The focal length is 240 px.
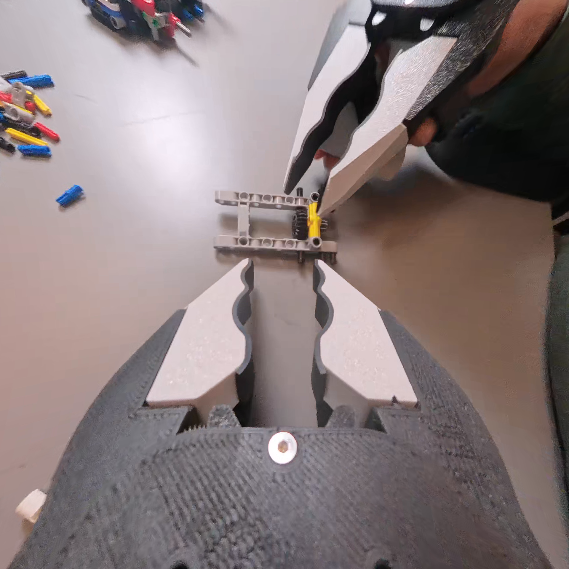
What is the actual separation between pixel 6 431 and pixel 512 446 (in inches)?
11.58

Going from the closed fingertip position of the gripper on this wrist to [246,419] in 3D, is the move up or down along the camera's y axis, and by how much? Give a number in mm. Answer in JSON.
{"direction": "down", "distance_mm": 90}

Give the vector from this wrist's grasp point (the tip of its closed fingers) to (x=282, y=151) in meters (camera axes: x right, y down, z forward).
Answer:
(-0.001, -0.102, 0.056)

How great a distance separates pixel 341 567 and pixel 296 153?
0.18 m

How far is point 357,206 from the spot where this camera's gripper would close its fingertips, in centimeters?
9.9

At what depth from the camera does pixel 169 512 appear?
0.136 ft

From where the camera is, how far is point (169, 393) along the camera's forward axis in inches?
2.53

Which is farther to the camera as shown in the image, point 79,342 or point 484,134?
point 484,134

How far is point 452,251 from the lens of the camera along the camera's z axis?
0.705 feet

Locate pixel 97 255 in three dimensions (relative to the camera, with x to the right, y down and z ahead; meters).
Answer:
(-0.114, -0.018, 0.146)

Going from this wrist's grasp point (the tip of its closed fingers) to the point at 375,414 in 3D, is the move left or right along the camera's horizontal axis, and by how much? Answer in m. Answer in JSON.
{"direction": "right", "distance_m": 0.024}

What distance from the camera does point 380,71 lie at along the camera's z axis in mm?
162

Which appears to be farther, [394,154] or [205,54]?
[205,54]

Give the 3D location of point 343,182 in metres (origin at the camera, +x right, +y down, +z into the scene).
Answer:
(0.036, -0.062, 0.145)

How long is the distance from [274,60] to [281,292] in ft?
0.83

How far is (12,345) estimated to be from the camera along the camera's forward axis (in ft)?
0.40

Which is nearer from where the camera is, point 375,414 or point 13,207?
point 375,414

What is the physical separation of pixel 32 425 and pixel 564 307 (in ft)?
1.21

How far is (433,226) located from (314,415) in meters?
0.19

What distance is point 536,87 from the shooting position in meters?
0.18

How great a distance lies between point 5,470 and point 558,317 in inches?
14.61

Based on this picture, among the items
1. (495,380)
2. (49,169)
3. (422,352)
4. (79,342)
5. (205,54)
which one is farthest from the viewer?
(205,54)

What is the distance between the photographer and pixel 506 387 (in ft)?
0.59

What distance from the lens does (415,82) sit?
0.403 ft

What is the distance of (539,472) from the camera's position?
0.16 m

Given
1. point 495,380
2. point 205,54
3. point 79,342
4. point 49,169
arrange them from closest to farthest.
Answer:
1. point 79,342
2. point 49,169
3. point 495,380
4. point 205,54

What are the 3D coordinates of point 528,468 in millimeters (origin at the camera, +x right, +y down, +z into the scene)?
(166, 125, 162)
